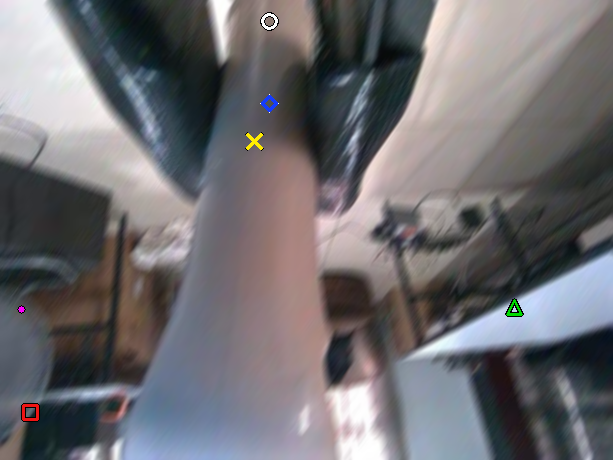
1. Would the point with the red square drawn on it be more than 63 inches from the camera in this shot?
no
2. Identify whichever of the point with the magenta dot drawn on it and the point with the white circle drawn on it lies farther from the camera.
the point with the magenta dot drawn on it
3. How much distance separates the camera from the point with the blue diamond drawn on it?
2.8 inches
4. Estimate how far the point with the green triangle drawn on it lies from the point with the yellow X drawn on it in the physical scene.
40.7 inches
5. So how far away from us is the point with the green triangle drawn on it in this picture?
36.8 inches
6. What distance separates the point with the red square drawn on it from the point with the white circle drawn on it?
50.1 inches
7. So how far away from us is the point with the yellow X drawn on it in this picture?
2.5 inches
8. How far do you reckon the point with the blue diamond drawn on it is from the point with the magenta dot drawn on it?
50.2 inches
